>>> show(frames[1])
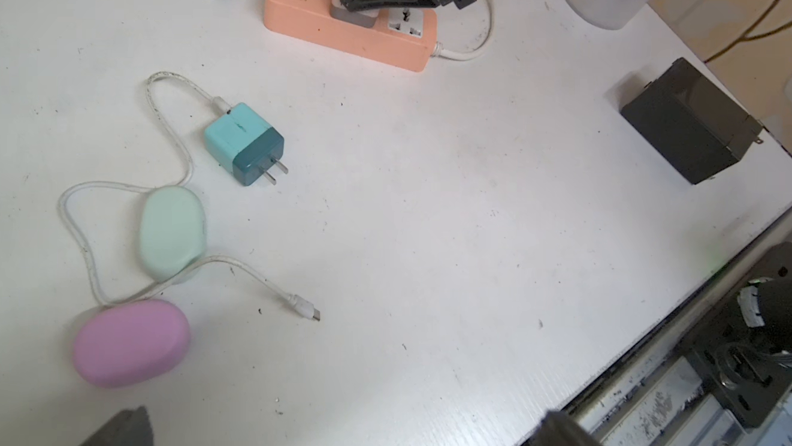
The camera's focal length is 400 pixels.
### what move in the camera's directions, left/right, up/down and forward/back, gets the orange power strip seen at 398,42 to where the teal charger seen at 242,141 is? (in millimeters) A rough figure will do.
121 millimetres left, then 94 millimetres down, then 75 millimetres back

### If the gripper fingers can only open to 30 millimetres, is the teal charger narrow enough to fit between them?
No

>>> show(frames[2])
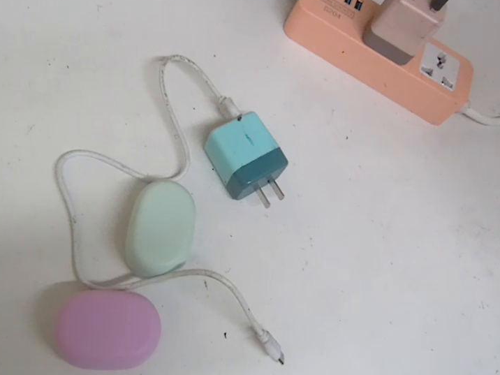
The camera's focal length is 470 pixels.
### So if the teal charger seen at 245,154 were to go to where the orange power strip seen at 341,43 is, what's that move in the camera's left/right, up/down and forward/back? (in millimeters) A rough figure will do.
81 millimetres right, then 91 millimetres up, then 63 millimetres forward

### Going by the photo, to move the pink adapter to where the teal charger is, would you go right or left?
Left

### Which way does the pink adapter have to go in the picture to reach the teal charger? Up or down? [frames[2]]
Down

